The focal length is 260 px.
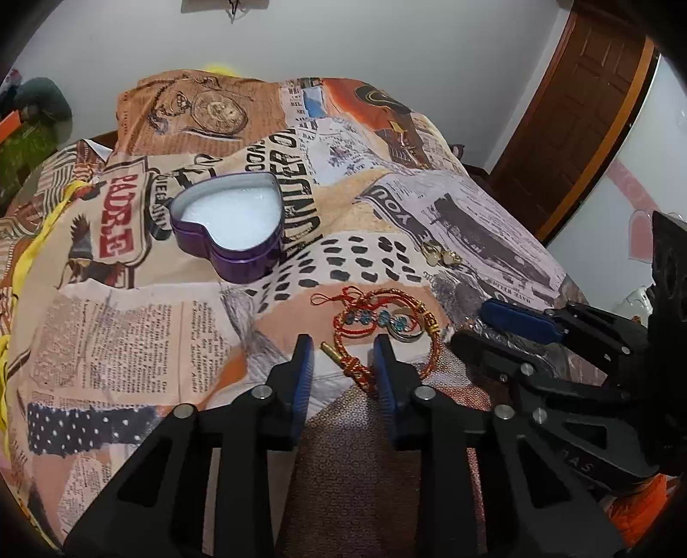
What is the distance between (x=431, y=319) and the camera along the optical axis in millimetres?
151

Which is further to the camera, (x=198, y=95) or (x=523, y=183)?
(x=523, y=183)

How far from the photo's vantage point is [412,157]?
46.9 centimetres

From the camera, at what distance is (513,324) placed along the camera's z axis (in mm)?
143

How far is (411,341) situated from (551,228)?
1.23 metres

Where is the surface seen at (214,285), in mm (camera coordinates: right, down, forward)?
(-98, 7, 183)

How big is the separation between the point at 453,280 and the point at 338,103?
60.6 centimetres

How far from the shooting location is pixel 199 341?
0.15 m

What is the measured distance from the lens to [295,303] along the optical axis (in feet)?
0.47

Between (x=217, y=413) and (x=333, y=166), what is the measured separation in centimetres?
29.0

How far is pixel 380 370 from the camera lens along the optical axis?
0.331 ft

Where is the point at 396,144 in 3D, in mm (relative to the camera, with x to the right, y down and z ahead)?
(110, -277, 499)

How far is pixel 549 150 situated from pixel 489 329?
6.528 feet

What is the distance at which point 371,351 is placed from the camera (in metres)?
0.13

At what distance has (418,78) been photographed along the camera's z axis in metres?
1.19

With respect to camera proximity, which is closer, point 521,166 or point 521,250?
point 521,250

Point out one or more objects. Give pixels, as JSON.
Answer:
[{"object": "red bracelet", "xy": [378, 326]}]
